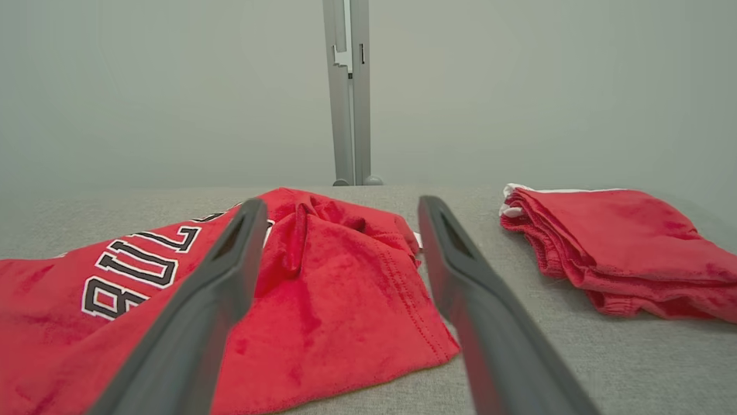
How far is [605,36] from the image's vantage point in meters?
0.650

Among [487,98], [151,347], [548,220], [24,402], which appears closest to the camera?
[151,347]

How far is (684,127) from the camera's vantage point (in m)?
0.718

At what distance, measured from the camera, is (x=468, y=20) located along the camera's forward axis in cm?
64.5

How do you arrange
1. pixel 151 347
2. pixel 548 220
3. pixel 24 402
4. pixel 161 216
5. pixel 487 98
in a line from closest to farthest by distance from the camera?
1. pixel 151 347
2. pixel 24 402
3. pixel 548 220
4. pixel 161 216
5. pixel 487 98

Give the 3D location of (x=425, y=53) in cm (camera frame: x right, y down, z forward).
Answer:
(10.0, -27.3, 67.5)

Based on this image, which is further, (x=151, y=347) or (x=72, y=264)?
(x=72, y=264)

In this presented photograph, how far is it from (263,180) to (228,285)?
0.745 meters

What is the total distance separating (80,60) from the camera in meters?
0.677

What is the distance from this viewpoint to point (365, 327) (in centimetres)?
25.7

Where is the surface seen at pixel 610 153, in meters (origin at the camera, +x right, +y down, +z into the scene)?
(0.448, -0.102, 0.747)

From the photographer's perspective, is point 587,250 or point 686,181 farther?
point 686,181

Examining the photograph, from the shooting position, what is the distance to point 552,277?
0.325 meters

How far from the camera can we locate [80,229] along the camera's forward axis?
38.8cm

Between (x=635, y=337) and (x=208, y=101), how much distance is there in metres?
0.725

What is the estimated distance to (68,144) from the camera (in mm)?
766

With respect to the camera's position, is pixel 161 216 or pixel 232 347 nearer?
pixel 232 347

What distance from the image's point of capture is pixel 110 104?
2.361ft

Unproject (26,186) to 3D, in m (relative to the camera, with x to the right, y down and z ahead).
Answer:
(-0.823, -0.046, 0.822)

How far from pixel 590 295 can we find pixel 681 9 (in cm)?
60.4

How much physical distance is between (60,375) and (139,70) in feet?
2.144

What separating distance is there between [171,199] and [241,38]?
35.9 centimetres

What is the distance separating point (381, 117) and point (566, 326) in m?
0.531
